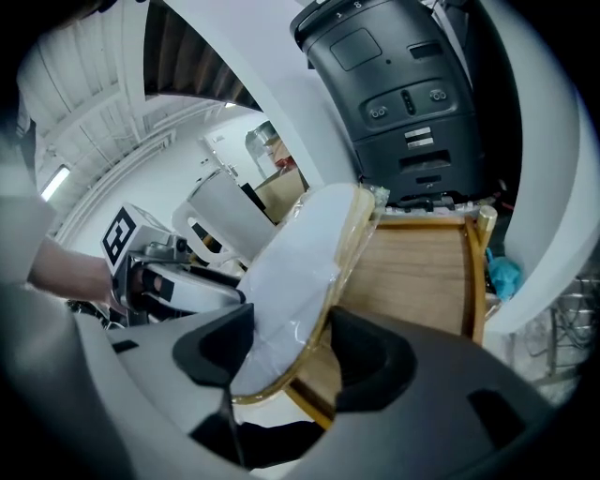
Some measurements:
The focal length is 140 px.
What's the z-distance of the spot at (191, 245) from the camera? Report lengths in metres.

Depth: 0.278 metres.

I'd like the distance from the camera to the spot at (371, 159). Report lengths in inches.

That's 20.5 inches.

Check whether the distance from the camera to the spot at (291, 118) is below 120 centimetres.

Yes.

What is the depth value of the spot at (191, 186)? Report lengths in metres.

About 2.420 metres from the camera.

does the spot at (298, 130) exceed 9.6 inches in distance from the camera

Yes.

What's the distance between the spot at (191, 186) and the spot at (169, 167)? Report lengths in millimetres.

It's about 629 millimetres.

